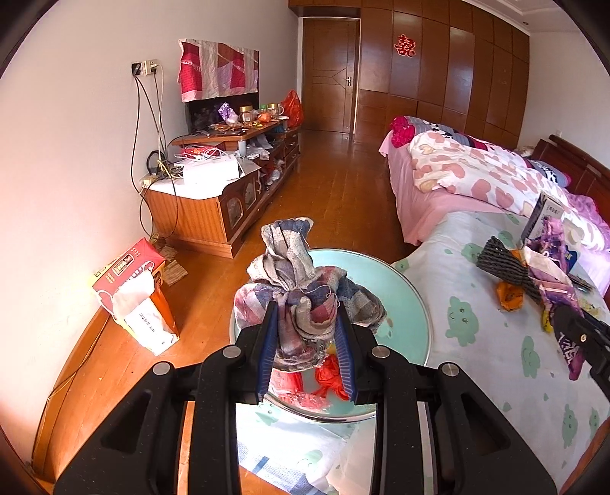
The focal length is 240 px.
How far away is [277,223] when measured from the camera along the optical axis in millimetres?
141

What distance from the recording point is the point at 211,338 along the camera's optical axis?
32.61 inches

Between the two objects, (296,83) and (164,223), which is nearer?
(164,223)

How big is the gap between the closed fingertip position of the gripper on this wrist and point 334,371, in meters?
0.288

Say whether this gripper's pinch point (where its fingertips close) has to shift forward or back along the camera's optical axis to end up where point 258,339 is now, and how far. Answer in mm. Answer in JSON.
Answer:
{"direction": "back", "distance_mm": 46}

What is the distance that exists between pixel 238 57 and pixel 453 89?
9.322ft

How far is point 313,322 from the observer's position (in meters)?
0.107

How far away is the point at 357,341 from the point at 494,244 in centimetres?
29.6

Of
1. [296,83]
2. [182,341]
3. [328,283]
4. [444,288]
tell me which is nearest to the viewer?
[328,283]

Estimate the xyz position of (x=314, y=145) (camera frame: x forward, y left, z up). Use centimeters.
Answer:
(287.0, -11.7, 137.1)

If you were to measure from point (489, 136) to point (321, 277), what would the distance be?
3.983 m

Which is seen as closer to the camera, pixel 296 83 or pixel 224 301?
pixel 224 301

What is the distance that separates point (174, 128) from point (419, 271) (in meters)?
1.385

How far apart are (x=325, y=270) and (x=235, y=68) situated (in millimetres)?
1687

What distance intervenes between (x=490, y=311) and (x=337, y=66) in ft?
13.108

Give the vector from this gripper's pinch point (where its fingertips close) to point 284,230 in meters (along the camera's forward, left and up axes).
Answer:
(0.004, 0.012, 0.046)

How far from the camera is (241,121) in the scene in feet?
4.189

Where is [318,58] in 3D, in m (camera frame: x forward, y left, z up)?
(2.844, -0.205, 3.083)

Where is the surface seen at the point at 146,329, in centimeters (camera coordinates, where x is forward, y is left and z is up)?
(66.1, 56.3, -28.1)

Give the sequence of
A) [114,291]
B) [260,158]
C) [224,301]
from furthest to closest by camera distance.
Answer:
[260,158], [224,301], [114,291]

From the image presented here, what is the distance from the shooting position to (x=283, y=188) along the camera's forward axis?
1817 millimetres

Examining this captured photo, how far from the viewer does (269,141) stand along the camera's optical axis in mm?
1616

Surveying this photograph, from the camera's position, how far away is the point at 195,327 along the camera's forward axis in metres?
0.859

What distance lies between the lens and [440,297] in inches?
9.59

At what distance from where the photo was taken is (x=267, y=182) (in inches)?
61.72

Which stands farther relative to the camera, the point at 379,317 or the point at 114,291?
the point at 114,291

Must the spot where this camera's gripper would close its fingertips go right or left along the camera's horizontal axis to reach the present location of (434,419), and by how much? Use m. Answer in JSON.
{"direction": "right", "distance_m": 0.041}
